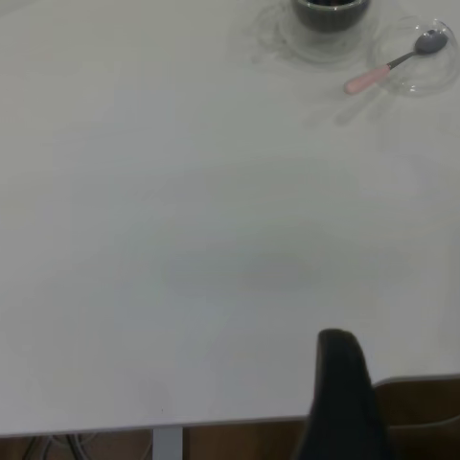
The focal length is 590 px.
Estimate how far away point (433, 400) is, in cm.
117.2
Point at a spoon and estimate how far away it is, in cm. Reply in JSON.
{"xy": [431, 42], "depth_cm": 57.9}
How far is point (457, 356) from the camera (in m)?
0.459
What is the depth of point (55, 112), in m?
0.589
